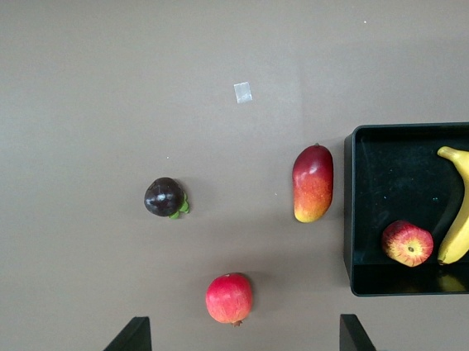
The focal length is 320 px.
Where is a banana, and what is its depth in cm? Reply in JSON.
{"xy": [467, 226], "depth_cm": 50.1}
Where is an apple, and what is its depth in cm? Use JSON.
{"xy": [407, 244], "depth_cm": 48.2}
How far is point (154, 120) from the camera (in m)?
0.522
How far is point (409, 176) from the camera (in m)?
0.526
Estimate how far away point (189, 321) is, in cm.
58.4
